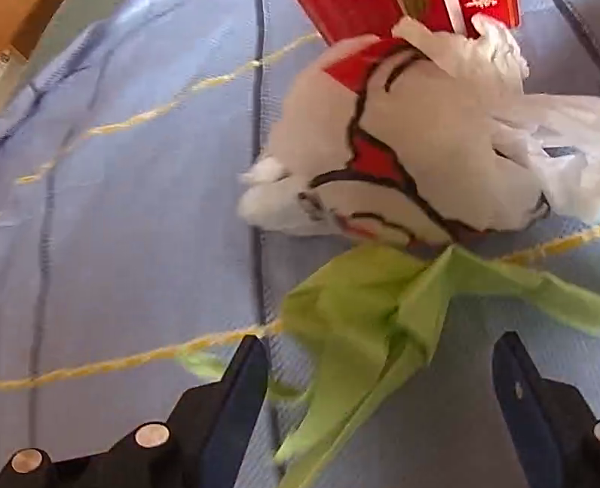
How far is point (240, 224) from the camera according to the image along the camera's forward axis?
0.206 meters

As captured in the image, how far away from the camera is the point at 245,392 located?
10.0 centimetres

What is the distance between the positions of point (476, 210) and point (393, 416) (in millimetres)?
73

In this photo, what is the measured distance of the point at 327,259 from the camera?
17.8 centimetres

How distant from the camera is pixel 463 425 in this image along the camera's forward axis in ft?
0.426

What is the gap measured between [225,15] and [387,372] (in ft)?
0.908

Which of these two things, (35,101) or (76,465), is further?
(35,101)

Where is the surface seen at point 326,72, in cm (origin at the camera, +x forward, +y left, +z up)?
(13.2, -0.7, 5.1)

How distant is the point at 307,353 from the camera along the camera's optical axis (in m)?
0.165

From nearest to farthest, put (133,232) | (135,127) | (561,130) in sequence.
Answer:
(561,130)
(133,232)
(135,127)

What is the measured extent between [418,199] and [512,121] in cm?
3.2

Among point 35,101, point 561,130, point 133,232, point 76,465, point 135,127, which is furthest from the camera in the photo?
point 35,101

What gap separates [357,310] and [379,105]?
55mm

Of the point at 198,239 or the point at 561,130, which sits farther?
the point at 198,239

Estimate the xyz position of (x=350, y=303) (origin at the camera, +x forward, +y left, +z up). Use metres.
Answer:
(0.127, -0.014, -0.016)

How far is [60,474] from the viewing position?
0.074 metres

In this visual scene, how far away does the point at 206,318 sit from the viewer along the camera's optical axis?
7.57 inches

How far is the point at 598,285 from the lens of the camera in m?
0.126

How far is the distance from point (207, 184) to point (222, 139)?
0.090ft

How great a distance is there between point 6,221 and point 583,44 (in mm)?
407

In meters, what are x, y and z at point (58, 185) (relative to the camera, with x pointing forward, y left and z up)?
(0.301, 0.176, 0.039)

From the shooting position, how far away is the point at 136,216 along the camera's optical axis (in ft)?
0.799
